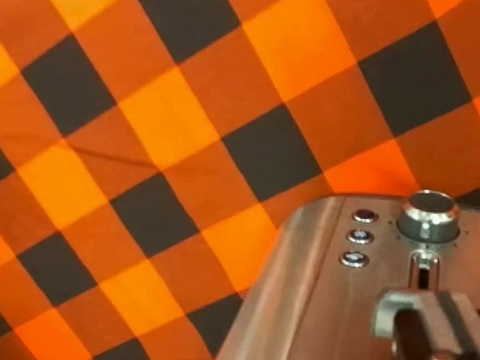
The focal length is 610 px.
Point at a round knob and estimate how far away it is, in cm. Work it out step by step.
Location: (429, 225)
Opposite edges: (399, 216), (458, 216)
Apparent size = 458 - 399 = 59 px
Actual size: about 2.4 cm
Depth = focal length * actual size / apparent size = 610 * 2.4 / 59 = 24.8 cm
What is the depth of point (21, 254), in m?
0.38
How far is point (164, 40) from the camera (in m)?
0.30
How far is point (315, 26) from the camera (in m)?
0.28
